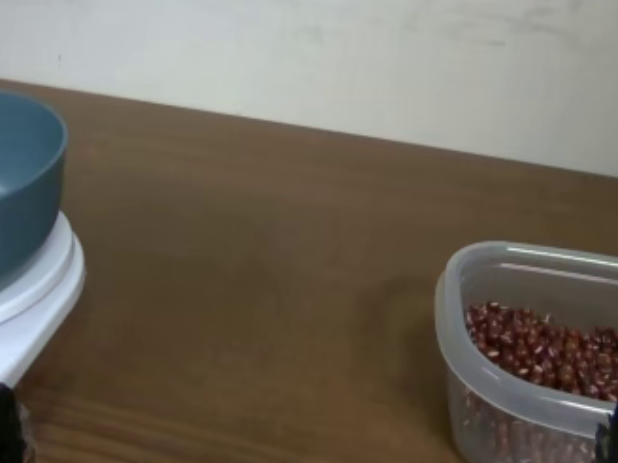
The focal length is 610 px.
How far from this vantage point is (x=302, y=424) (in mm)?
312

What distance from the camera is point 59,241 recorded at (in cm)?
34.5

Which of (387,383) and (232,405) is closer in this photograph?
(232,405)

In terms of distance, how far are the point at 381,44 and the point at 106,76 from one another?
0.947 ft

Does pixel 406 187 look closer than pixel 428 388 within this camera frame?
No

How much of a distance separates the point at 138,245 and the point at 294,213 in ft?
0.407

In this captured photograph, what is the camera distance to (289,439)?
0.303 meters

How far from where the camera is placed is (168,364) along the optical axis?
1.105 ft

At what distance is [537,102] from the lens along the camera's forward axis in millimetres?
579

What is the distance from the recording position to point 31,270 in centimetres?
32.2

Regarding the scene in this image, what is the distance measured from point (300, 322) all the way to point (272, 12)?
1.089ft

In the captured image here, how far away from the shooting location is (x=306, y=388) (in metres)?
0.332

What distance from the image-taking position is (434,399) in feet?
1.095

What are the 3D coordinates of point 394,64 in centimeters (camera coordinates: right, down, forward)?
(8.3, -16.1, 58.2)

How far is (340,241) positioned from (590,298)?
0.182 m

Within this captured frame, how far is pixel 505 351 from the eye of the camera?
303 millimetres

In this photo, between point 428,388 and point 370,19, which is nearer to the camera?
point 428,388

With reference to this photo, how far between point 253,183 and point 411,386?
23.9 cm

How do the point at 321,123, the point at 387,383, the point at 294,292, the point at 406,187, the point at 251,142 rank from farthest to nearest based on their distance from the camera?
the point at 321,123 > the point at 251,142 > the point at 406,187 > the point at 294,292 > the point at 387,383

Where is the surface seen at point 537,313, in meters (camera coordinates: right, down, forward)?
(0.126, 0.045, 0.338)

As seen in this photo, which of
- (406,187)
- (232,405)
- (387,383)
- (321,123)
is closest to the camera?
(232,405)

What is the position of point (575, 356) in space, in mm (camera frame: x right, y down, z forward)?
(134, 63, 307)

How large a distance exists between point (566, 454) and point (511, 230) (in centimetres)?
25.7
